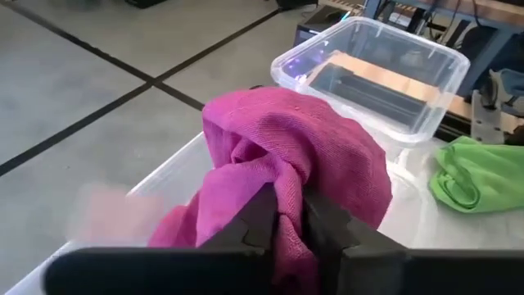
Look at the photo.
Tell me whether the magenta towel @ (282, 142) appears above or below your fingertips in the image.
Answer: above
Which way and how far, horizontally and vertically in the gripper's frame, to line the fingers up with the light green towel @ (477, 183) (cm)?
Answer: 29.0 right / 11.4 down
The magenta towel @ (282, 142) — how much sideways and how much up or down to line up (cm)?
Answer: 0.3 left / 2.5 up
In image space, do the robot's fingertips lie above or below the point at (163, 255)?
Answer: above
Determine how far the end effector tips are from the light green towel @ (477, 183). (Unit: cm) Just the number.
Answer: 39.0
